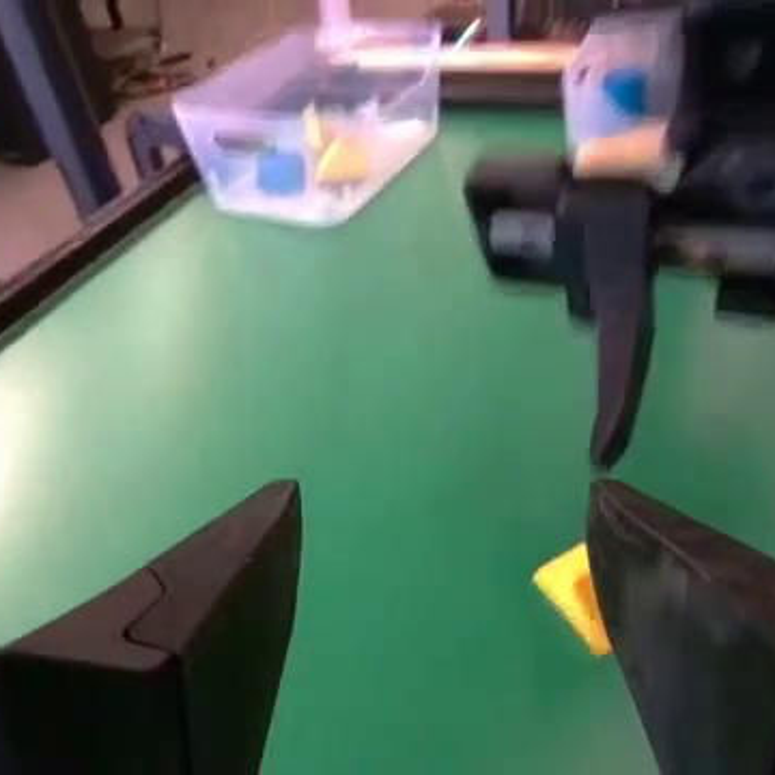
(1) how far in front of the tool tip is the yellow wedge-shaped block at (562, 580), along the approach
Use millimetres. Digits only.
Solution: 121
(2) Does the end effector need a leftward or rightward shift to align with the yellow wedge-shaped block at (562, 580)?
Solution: right
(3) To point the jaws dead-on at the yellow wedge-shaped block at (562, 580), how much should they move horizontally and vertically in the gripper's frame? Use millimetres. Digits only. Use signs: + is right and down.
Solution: (53, 96)
